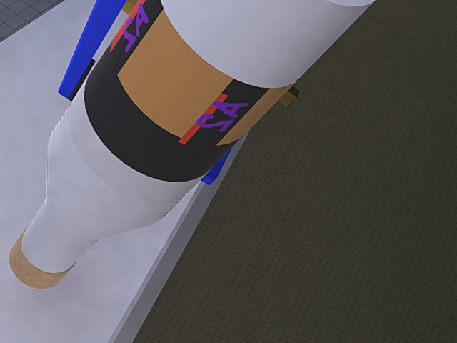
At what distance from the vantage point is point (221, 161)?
1.057 ft

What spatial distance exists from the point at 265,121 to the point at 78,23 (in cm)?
107.2

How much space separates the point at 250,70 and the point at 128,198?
0.082 metres

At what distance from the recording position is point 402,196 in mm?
1466

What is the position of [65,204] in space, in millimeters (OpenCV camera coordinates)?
(-66, 14, 309)

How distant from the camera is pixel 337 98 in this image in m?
1.630

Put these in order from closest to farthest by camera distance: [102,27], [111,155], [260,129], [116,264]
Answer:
[111,155] → [102,27] → [116,264] → [260,129]

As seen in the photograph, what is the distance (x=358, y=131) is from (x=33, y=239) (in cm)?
127.3

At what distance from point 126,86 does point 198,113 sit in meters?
0.027

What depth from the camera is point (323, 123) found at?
5.206 feet

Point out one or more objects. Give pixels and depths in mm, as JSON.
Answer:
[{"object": "bottle", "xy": [166, 115], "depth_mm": 255}]

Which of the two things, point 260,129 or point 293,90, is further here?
point 260,129

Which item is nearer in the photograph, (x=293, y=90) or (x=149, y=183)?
(x=149, y=183)

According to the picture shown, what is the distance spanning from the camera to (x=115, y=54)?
0.866 feet

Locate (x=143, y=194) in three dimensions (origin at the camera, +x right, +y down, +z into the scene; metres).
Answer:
(-0.033, 0.009, 0.289)

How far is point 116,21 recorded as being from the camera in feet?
1.770

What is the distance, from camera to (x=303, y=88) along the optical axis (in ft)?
5.421

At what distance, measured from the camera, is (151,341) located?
50.94 inches
